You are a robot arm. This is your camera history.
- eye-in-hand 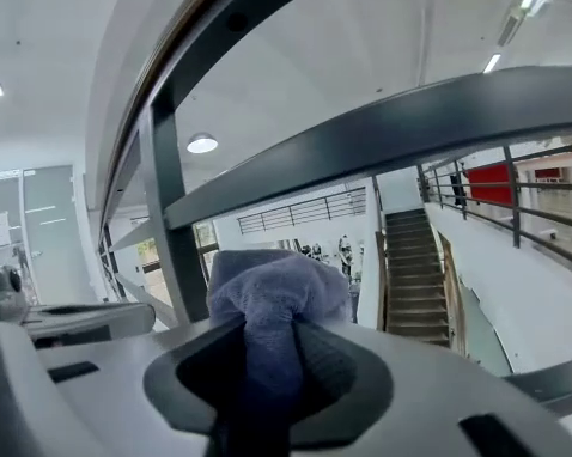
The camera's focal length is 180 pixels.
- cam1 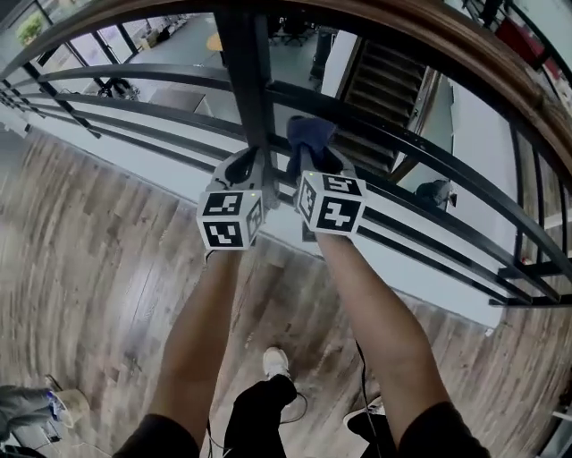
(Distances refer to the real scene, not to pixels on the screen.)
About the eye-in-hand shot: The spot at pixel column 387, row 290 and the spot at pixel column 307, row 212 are 4.09 m apart.
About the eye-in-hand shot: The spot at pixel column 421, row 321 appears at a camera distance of 2.92 m.
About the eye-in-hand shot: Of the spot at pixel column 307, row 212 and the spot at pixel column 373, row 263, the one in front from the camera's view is the spot at pixel column 373, row 263.
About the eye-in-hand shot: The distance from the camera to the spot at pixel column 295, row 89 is 3.81 m.
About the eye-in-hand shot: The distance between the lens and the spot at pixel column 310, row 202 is 6.87 m.
